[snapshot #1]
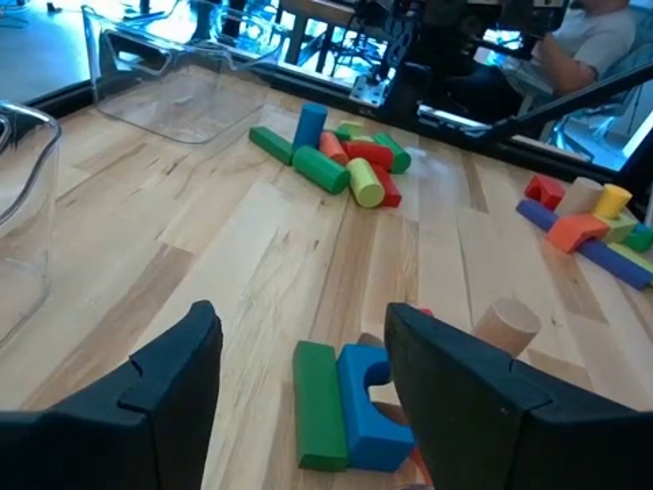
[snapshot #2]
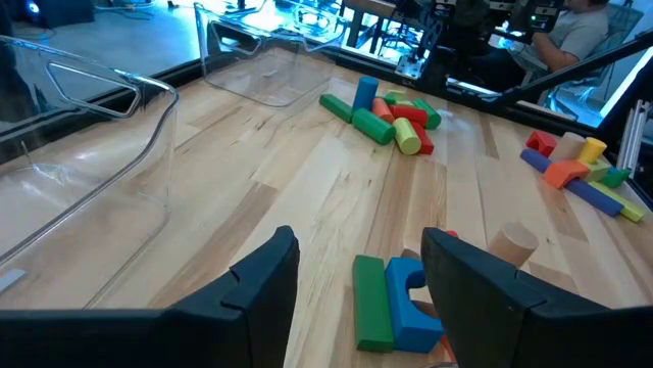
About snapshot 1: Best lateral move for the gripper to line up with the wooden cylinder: right.
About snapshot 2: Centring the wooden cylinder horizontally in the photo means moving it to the left.
